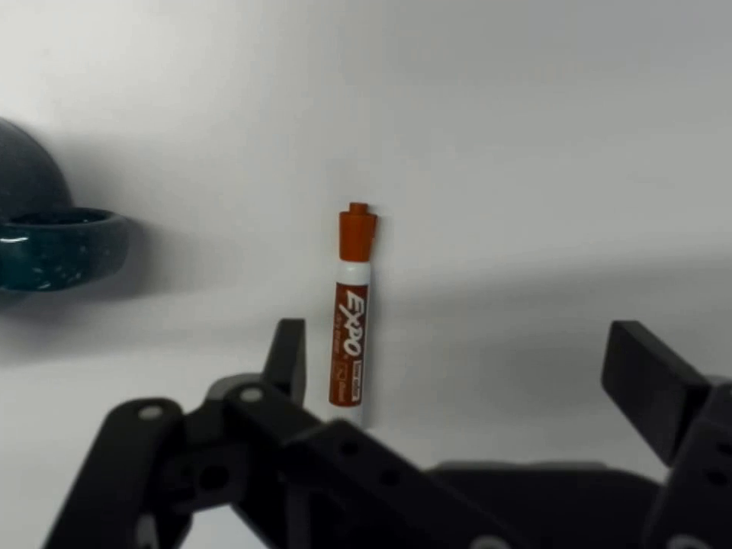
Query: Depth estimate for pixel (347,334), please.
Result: Approx. 11 inches.
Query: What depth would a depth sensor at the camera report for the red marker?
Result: Approx. 11 inches.
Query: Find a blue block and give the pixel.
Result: Blue block not visible.
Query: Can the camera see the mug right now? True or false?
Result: True.
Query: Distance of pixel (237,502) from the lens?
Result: Approx. 5 inches.
